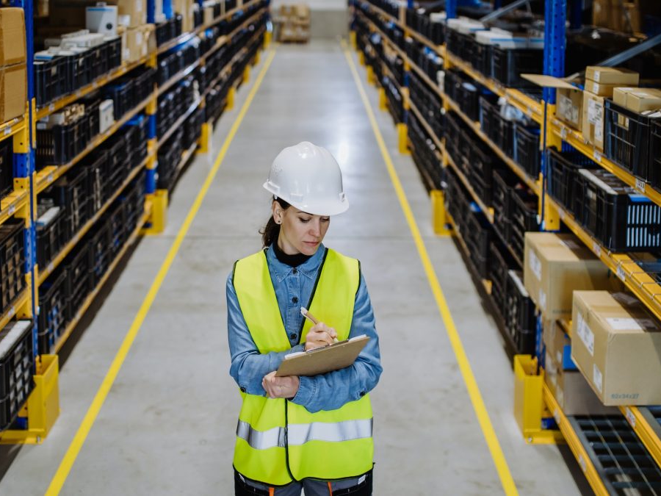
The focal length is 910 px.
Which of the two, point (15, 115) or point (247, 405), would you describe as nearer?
point (247, 405)

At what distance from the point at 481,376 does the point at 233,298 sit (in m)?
3.60

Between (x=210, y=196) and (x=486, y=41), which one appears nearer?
(x=486, y=41)

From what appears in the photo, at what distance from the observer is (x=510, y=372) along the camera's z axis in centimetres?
624

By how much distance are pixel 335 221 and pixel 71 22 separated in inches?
143

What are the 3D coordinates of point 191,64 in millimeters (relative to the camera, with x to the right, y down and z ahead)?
(-1874, -2473, 12181)

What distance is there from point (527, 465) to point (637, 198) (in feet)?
5.47

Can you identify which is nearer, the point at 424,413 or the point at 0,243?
the point at 0,243

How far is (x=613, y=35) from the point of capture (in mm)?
7006

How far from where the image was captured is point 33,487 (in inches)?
184

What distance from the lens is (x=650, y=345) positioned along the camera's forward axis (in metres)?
3.85

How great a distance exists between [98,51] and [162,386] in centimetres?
250

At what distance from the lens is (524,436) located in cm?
530

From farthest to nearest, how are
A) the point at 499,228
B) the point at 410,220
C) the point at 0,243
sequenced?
the point at 410,220, the point at 499,228, the point at 0,243

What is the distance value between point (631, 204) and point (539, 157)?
1.46 m

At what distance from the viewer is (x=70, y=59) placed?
5824mm

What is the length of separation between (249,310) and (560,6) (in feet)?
10.2

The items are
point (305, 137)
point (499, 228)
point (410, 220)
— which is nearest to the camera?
point (499, 228)

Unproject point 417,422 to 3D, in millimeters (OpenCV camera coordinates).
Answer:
(525, 1051, 5493)

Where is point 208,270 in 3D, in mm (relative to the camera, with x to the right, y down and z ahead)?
(-1122, 203, 8352)

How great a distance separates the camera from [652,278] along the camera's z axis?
3.89 m

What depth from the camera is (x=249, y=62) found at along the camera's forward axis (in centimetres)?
2313

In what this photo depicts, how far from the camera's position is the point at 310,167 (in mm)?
2812
